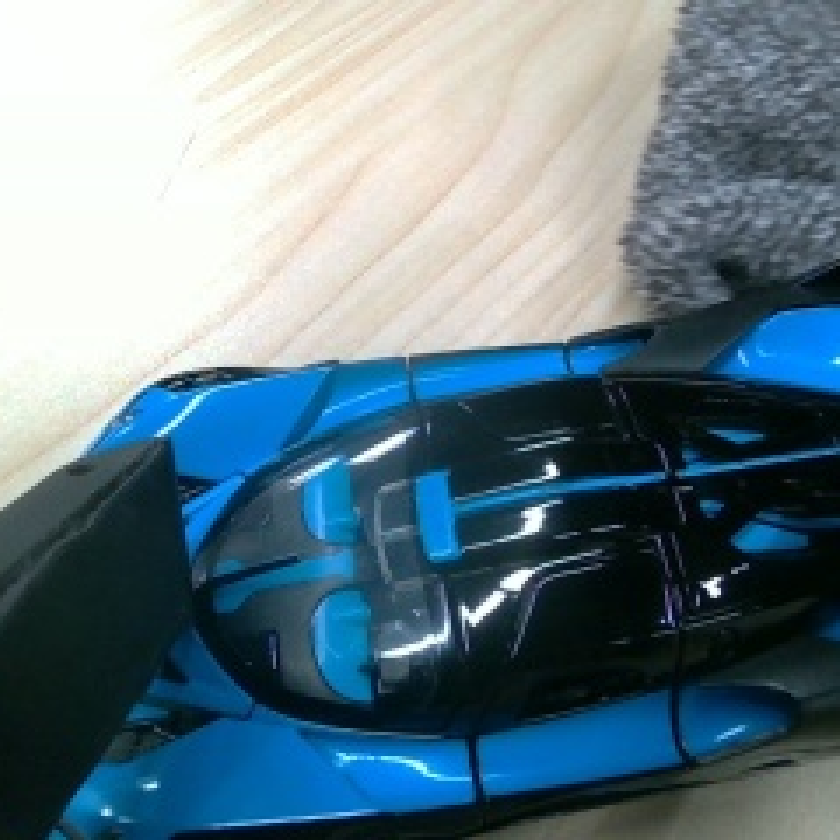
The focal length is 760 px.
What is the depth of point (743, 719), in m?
0.09
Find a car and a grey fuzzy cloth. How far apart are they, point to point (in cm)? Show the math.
Car: at (547, 547), depth ≈ 8.9 cm
Grey fuzzy cloth: at (838, 141), depth ≈ 13.2 cm
Offset across the image ≈ 8.4 cm
Depth offset = 13.2 - 8.9 = 4.3 cm
Total distance = √(offset across the image² + depth offset²) = √(8.4² + 4.3²) = 9.4 cm
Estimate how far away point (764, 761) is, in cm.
9.3
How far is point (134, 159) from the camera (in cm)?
17.0
